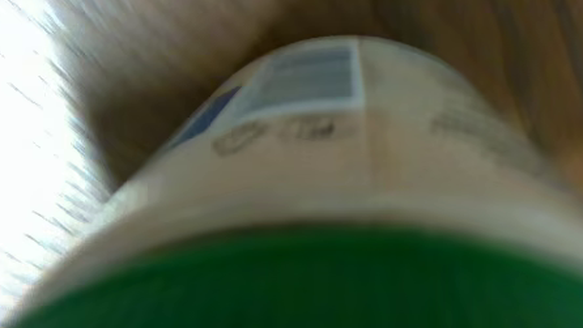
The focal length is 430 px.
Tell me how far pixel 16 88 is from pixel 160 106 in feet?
0.078

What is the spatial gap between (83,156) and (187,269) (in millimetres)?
43

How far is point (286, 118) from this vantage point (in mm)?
73

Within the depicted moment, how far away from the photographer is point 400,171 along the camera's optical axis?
6.3cm

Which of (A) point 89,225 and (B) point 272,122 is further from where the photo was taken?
(A) point 89,225

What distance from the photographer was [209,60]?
0.272ft

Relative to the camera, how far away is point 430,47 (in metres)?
0.090

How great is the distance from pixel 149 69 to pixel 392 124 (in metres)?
0.046

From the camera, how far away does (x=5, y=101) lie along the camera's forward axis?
8.0 cm

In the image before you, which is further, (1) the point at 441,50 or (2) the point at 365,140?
(1) the point at 441,50

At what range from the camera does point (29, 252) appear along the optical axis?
9.5 centimetres

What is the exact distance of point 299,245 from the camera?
0.056m

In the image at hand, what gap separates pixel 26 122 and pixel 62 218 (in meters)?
0.022

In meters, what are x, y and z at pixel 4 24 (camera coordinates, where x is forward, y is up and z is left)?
(0.074, 0.023, 0.047)

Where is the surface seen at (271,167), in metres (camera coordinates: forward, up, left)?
(0.065, -0.001, 0.003)

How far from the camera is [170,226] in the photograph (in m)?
0.064

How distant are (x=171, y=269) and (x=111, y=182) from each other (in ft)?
0.130

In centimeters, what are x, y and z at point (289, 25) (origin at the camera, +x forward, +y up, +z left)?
(8.2, 2.7, 0.0)

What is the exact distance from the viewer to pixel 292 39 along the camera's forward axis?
84 mm

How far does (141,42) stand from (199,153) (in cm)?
2.4
